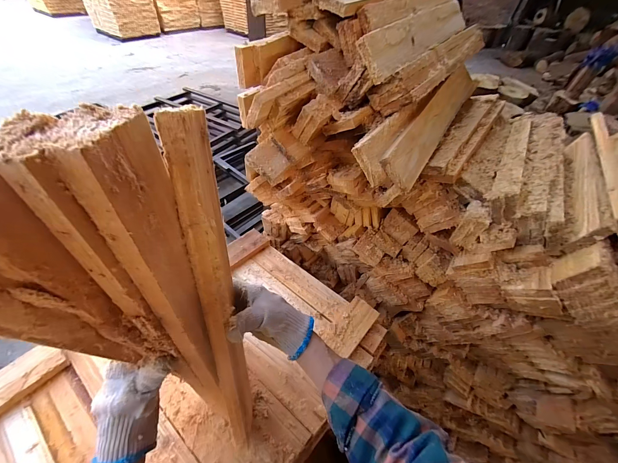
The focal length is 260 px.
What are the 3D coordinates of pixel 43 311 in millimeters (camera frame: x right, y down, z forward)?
(-199, 60, 196)

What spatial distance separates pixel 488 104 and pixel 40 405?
119.8 cm

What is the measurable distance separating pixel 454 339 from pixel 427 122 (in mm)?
573

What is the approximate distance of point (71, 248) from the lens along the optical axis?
177 millimetres

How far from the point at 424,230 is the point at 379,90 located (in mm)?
300

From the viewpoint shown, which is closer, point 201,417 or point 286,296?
point 201,417

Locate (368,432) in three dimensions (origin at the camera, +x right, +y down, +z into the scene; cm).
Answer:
(7.1, 24.3, 31.6)

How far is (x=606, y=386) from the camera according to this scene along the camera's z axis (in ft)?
1.790

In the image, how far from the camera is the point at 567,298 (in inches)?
17.65

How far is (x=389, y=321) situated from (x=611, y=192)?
1.947 feet

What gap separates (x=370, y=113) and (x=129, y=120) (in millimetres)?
445

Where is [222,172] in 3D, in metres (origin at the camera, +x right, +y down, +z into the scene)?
(-0.902, -0.612, 2.712)

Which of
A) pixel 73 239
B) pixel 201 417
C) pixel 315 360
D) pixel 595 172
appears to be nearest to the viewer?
pixel 73 239

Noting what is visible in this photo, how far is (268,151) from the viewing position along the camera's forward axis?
516 millimetres

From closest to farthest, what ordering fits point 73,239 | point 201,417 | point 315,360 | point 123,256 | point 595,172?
1. point 73,239
2. point 123,256
3. point 315,360
4. point 201,417
5. point 595,172

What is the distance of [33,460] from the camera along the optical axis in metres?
0.423

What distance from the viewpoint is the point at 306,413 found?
486 mm

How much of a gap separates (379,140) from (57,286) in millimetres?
444

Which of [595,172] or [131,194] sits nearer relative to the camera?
[131,194]

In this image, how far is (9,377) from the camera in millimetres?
485

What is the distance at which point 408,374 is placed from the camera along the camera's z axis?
3.180 feet

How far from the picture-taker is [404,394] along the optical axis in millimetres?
1095

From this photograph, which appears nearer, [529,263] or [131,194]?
[131,194]
